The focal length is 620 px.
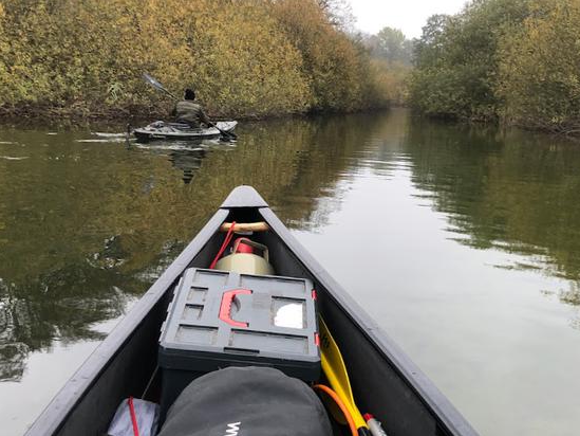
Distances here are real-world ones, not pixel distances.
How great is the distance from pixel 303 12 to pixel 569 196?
29920 millimetres

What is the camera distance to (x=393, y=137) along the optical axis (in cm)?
2568

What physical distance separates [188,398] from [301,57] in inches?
1394

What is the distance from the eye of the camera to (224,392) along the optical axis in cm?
190

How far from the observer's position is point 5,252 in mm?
5686

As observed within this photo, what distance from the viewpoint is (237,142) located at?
57.9 ft

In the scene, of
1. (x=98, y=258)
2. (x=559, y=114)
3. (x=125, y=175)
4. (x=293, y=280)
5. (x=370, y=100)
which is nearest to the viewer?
(x=293, y=280)

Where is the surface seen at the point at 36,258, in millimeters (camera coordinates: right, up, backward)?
(-2242, -360, -5581)

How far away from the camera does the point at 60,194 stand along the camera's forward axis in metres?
8.52

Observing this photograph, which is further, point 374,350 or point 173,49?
point 173,49

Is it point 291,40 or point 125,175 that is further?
point 291,40

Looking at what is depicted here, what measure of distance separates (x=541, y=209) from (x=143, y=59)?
1869cm

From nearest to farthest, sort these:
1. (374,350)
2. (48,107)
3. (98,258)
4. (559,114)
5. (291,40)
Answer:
(374,350) < (98,258) < (48,107) < (559,114) < (291,40)

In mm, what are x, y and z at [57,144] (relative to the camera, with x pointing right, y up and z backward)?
(-5151, 1632, -13967)

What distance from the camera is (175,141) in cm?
1465

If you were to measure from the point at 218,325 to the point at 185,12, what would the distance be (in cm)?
2527

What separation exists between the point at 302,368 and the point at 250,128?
2290cm

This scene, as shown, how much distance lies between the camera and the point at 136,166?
37.2ft

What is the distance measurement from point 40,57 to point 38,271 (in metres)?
18.7

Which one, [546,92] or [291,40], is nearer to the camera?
[546,92]

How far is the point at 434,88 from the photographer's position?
42606mm

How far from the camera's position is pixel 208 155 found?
45.8ft

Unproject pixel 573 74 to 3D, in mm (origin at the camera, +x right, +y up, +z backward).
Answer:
(11845, 5992, -25323)
